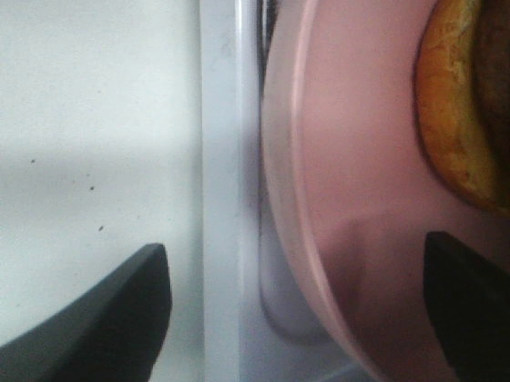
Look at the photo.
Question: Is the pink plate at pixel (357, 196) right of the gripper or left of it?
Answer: From what I can see, right.

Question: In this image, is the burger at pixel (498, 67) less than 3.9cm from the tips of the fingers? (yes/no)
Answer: no

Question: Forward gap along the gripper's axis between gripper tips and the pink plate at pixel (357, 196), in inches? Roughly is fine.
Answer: The pink plate at pixel (357, 196) is 2in ahead.

